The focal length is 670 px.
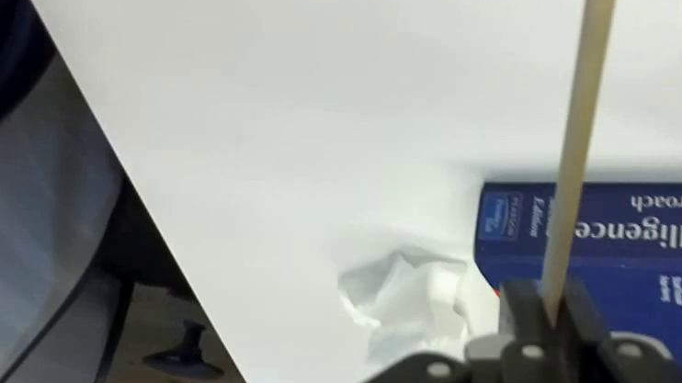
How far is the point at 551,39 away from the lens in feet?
0.837

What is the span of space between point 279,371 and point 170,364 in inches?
34.37

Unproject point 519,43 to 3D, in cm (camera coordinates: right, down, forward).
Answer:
(7.0, -5.8, 26.2)

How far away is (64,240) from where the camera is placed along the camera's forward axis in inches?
32.82

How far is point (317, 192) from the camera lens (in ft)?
1.381

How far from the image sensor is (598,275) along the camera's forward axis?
32.1 centimetres

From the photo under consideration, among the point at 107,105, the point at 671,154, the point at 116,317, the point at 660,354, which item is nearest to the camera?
the point at 660,354

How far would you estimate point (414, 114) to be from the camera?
1.053 ft

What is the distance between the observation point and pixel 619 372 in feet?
0.372

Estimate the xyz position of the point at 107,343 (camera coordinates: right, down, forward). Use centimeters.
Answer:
(-55.1, 36.6, 165.2)

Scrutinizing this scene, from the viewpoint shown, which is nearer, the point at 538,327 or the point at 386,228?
the point at 538,327

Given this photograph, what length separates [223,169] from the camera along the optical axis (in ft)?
1.398

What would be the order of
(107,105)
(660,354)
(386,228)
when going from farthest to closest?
(386,228), (107,105), (660,354)

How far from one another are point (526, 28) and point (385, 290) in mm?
259

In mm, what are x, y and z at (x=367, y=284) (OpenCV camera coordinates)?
(20, 71, 509)

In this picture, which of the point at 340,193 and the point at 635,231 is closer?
the point at 635,231

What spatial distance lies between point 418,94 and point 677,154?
120 mm

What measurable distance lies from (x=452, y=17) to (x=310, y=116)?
0.352 ft

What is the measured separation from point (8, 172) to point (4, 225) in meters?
0.067

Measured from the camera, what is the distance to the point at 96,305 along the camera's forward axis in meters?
1.620

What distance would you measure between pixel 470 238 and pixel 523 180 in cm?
8.4

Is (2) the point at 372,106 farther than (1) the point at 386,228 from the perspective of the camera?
No

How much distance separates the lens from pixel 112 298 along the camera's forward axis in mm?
1650
